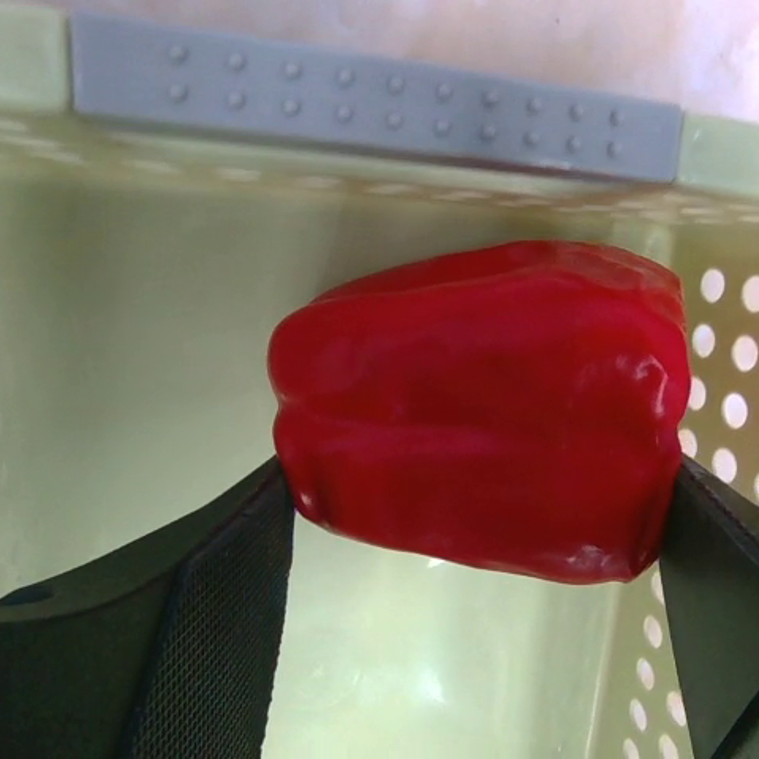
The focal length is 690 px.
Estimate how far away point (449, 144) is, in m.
0.09
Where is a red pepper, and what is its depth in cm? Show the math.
Position in the image: (483, 370)
Opposite edges: (270, 373), (675, 426)
Size in the image = √((675 − 270)² + (426 − 373)²) = 408 px
True size ≈ 7.0 cm
Depth = focal length × true size / size in the image = 690 × 7.0 / 408 = 11.8 cm
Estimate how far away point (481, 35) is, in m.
0.17
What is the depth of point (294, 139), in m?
0.09
